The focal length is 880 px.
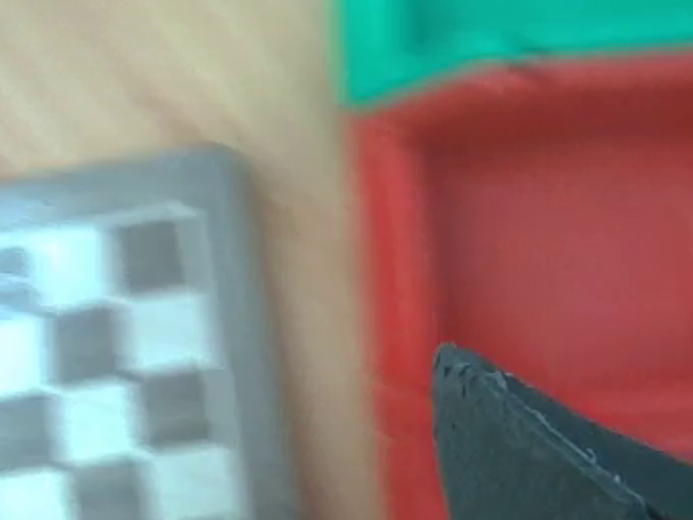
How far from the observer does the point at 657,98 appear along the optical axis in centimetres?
32.5

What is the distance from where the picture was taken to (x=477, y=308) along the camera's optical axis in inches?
14.32

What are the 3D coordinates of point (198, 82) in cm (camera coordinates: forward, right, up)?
(37.0, -6.4, 7.6)

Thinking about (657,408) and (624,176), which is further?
(624,176)

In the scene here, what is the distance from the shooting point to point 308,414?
35.4cm

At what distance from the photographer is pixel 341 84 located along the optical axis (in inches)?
13.59

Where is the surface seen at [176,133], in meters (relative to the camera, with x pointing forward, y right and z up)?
(0.366, -0.073, 0.054)

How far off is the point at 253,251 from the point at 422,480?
10.5 centimetres

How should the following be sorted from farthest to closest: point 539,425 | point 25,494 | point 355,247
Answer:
point 355,247, point 25,494, point 539,425

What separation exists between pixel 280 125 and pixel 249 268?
6.9 cm

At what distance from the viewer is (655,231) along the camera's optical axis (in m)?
0.38

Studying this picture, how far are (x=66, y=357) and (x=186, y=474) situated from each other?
2.51 inches

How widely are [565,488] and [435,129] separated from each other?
243mm

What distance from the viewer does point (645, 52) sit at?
11.95 inches

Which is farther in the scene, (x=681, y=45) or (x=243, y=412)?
(x=243, y=412)

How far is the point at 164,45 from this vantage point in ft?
1.22

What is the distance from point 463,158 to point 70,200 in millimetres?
161

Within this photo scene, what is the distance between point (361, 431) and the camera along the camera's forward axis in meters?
0.35

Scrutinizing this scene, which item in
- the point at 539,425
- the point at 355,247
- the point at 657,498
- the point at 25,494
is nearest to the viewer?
the point at 657,498

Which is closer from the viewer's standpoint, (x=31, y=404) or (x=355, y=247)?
(x=31, y=404)

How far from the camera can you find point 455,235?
0.37m

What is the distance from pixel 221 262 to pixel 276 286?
33 millimetres

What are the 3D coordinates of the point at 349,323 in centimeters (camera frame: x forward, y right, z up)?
(36.0, 0.0, -2.6)
